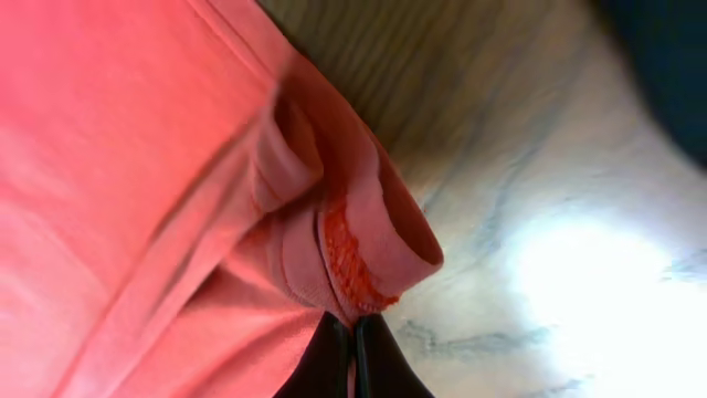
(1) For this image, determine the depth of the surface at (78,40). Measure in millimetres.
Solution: ~137 millimetres.
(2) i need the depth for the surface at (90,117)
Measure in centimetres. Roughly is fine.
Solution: ~15 centimetres.
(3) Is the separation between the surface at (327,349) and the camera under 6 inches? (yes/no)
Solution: Yes.
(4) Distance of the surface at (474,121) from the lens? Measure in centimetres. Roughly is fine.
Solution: ~11 centimetres.
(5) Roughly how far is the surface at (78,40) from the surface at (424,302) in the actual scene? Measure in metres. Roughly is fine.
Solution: ~0.17 metres.
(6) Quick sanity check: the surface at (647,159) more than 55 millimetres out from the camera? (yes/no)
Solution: Yes.
